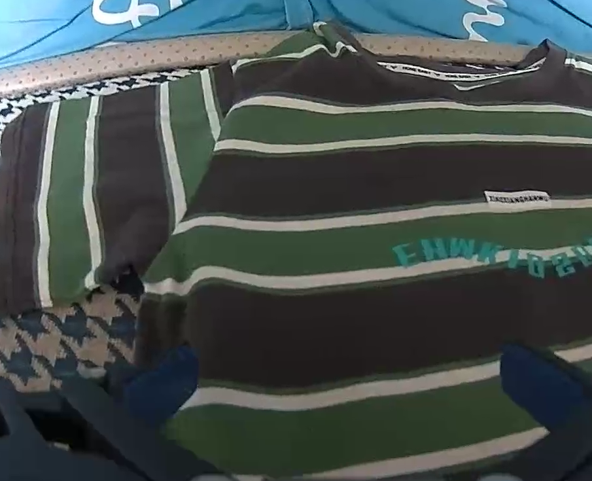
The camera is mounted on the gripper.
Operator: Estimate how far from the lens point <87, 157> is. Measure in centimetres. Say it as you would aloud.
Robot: twenty-seven centimetres
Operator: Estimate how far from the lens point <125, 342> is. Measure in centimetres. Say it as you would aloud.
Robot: twenty centimetres
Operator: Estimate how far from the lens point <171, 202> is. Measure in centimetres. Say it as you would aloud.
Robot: twenty-four centimetres
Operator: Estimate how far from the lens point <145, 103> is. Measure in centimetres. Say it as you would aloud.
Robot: thirty-one centimetres
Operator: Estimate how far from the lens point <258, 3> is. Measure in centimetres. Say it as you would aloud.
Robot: thirty-five centimetres
